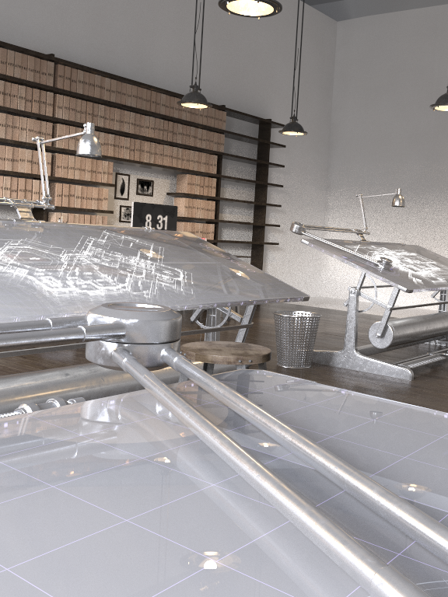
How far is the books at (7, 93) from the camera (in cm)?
604.5
